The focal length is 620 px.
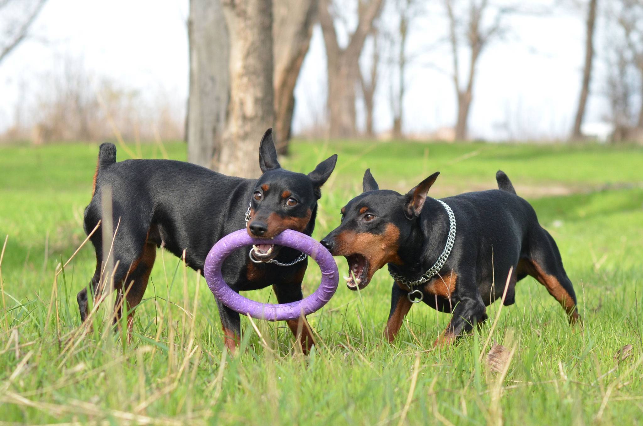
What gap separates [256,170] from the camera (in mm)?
7133

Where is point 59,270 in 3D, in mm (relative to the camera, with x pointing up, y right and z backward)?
(-287, -1316, -3141)

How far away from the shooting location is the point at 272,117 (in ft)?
23.8

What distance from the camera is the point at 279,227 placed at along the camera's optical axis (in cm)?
331

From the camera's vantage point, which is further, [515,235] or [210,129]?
[210,129]

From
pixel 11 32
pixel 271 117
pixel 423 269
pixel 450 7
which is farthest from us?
pixel 450 7

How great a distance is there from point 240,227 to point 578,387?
2.08 m

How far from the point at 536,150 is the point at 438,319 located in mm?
22380

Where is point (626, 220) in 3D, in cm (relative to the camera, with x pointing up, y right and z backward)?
(-12, 535, -1095)

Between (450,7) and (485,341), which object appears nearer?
(485,341)

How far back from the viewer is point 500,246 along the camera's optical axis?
394 cm

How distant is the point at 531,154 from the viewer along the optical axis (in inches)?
943

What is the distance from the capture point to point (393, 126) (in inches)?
1371

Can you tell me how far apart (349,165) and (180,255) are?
12.3 metres

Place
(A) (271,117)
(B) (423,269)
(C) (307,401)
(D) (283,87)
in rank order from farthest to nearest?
(D) (283,87), (A) (271,117), (B) (423,269), (C) (307,401)

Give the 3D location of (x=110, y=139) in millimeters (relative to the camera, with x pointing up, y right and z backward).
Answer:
(2509, -7246, -21469)

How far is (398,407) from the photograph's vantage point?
7.44 feet

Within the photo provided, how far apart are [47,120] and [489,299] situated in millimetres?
20544

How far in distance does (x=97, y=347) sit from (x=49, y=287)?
10.3 feet

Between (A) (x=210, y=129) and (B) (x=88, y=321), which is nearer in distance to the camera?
(B) (x=88, y=321)

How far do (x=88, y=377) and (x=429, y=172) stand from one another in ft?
46.0

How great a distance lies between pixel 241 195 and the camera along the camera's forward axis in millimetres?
3943

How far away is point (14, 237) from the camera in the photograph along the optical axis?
7066 mm
